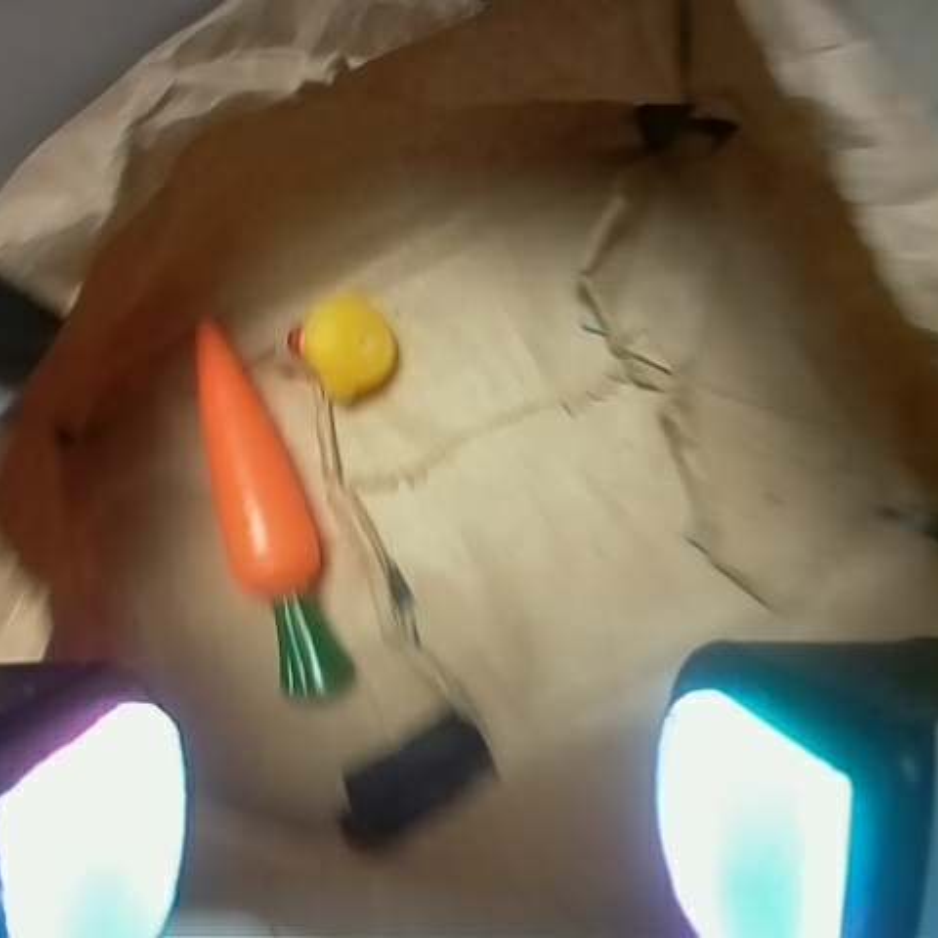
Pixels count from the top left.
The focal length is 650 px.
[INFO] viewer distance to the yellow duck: 21.0cm.
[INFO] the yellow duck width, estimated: 2.9cm.
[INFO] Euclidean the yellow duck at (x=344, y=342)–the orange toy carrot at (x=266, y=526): 6.4cm.
